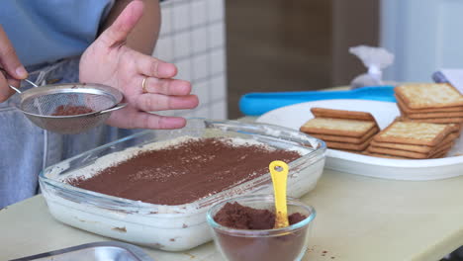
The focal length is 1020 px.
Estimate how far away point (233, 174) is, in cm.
106.9
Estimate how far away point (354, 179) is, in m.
1.156
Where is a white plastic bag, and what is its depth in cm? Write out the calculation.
Location: (371, 64)
Edges: (363, 86), (377, 47)
Apparent size = sqrt((377 - 363)^2 + (86 - 47)^2) = 41 px
Real size: about 6.2 cm
Depth = focal length * real size / apparent size = 1020 * 6.2 / 41 = 154.2 cm
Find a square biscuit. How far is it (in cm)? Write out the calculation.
Location: (416, 147)
Edges: (371, 144), (457, 136)
Apparent size = sqrt((457 - 371)^2 + (144 - 136)^2) = 86 px
Real size: about 10.3 cm
Depth = focal length * real size / apparent size = 1020 * 10.3 / 86 = 122.2 cm
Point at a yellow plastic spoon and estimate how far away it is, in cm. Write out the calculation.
Location: (280, 192)
Edges: (278, 160), (282, 226)
Apparent size = sqrt((282 - 278)^2 + (226 - 160)^2) = 66 px
Real size: about 6.2 cm
Depth = focal length * real size / apparent size = 1020 * 6.2 / 66 = 95.8 cm
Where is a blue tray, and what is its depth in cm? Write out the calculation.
Location: (293, 98)
Edges: (239, 104), (392, 90)
Apparent size = sqrt((392 - 239)^2 + (104 - 90)^2) = 154 px
Real size: about 21.1 cm
Depth = focal length * real size / apparent size = 1020 * 21.1 / 154 = 139.8 cm
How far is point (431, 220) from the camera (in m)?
1.045
